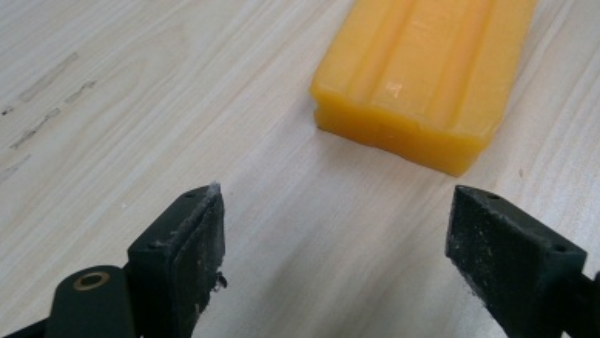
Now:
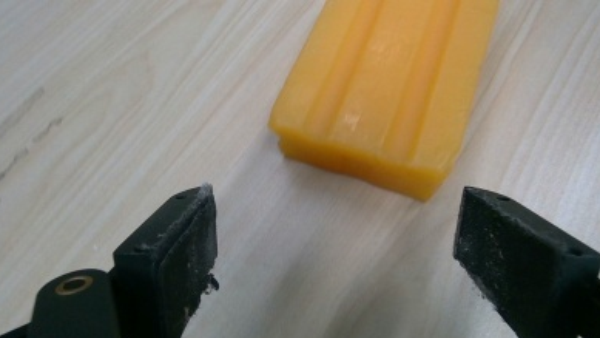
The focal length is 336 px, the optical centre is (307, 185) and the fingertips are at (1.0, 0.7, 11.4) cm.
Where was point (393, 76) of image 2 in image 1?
[435, 49]
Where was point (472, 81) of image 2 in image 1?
[515, 56]
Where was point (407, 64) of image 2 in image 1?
[450, 38]
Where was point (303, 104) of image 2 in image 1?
[345, 70]
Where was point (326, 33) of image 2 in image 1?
[369, 6]
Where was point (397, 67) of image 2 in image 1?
[439, 41]
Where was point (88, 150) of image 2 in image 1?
[120, 113]
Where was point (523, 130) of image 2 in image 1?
[556, 115]
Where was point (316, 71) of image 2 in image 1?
[359, 41]
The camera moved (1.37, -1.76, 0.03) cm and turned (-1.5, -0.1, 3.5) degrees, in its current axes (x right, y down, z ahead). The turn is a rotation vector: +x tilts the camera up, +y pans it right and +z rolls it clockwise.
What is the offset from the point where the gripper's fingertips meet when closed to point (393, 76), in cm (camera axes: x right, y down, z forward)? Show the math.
Match in image 1: (435, 49)
Lens distortion: small
Without the rotation = (435, 49) rotated by (1.5, 0.1, -3.5) degrees = (428, 31)
Parallax in y = 31 - 76 = -45 px
Pixels from centre = 31 - 185 = -154 px
Depth = (focal length · move down - pixels from centre · move ahead) / parallax = (336 · (-1.76) - (-154) · 0.03) / (-45) = (-591.36 - (-4.62)) / (-45) = -586.74 / (-45) = 13.0 cm
Right of the camera = (x - centre x) · depth / focal length = (393 - 307) · 13.0 / 336 = 3.3 cm
Down from the camera = (y - centre y) · depth / focal length = (76 - 185) · 13.0 / 336 = -4.2 cm
Offset = (right, down, depth) - fingertips = (3.3, -4.2, 13.0) - (1.0, 0.7, 11.4) = (2.3, -4.9, 1.6) cm
If I closed now, would that point be between the fingertips? no
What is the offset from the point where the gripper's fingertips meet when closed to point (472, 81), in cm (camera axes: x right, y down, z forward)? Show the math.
Match in image 1: (515, 56)
Lens distortion: small
Without the rotation = (515, 56) rotated by (1.5, 0.1, -3.5) degrees = (509, 33)
Parallax in y = 33 - 81 = -48 px
Pixels from centre = 33 - 185 = -152 px
Depth = (focal length · move down - pixels from centre · move ahead) / parallax = (336 · (-1.76) - (-152) · 0.03) / (-48) = (-591.36 - (-4.56)) / (-48) = -586.8 / (-48) = 12.2 cm
Right of the camera = (x - centre x) · depth / focal length = (472 - 307) · 12.2 / 336 = 6.0 cm
Down from the camera = (y - centre y) · depth / focal length = (81 - 185) · 12.2 / 336 = -3.8 cm
Offset = (right, down, depth) - fingertips = (6.0, -3.8, 12.2) - (1.0, 0.7, 11.4) = (5.0, -4.5, 0.8) cm
If I closed now, would that point be between the fingertips? no
